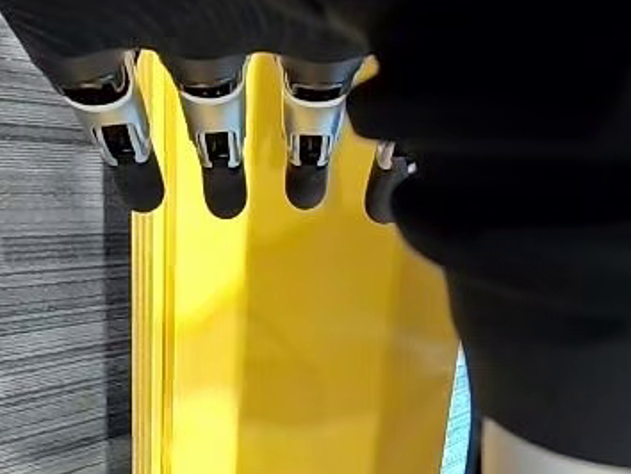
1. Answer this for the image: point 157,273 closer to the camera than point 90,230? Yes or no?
yes
